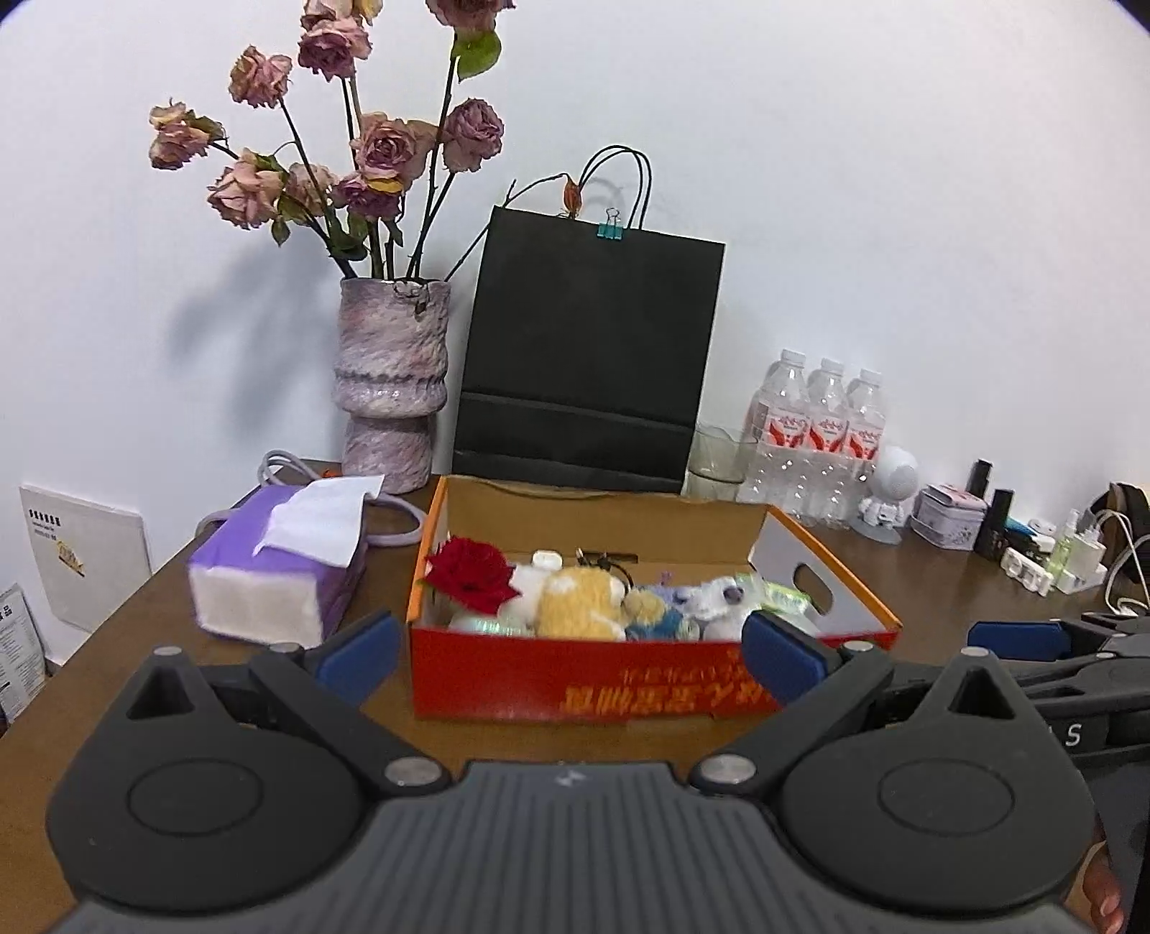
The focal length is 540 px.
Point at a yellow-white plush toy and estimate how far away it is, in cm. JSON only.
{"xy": [581, 601], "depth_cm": 34.1}
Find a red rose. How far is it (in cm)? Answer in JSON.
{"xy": [473, 572], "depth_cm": 31.4}
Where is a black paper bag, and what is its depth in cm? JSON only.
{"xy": [589, 342], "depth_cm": 54.8}
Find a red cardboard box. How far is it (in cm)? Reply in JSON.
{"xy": [465, 676], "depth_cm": 27.8}
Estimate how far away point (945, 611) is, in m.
0.494
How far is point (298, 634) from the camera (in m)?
0.311
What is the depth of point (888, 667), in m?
0.083
